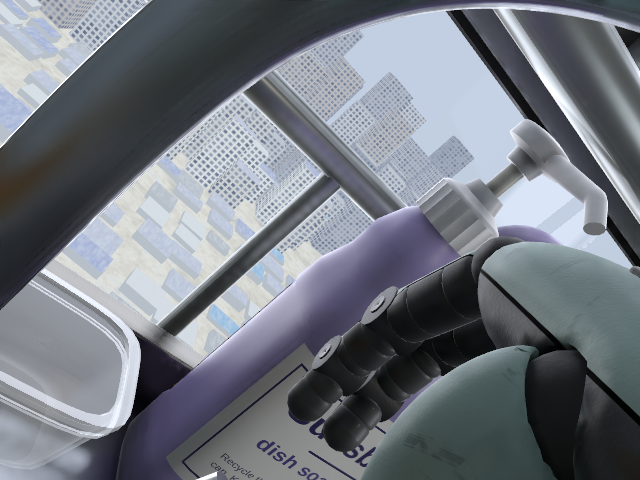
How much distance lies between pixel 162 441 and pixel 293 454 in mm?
71

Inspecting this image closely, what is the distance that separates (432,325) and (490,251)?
2.5 centimetres

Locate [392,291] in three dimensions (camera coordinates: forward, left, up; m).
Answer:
(0.150, -0.019, -0.013)

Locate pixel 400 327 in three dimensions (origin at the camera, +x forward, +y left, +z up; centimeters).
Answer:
(14.1, -2.0, -2.1)

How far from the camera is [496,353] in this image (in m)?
0.081

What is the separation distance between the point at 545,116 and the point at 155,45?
0.427 metres

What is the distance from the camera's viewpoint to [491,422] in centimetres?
7.3

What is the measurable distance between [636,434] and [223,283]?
412mm

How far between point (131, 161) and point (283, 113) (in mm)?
283

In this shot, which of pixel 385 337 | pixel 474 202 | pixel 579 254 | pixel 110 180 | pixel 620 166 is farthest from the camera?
pixel 620 166

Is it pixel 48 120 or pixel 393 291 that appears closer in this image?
pixel 48 120

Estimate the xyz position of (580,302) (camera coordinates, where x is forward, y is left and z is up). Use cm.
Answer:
(8.1, -3.7, -0.9)

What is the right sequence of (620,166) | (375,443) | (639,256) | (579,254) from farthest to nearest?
(639,256), (620,166), (375,443), (579,254)

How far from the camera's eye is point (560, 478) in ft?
0.233

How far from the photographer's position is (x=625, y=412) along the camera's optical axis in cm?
6.2

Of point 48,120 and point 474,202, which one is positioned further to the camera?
point 474,202

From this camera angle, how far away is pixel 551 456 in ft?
0.232

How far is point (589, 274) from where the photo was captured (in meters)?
0.087

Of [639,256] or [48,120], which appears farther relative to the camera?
[639,256]

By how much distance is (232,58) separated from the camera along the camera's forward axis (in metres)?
0.107

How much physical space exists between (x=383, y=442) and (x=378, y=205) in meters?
0.358

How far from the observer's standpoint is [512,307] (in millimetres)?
93

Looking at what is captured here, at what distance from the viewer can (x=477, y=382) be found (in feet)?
0.253
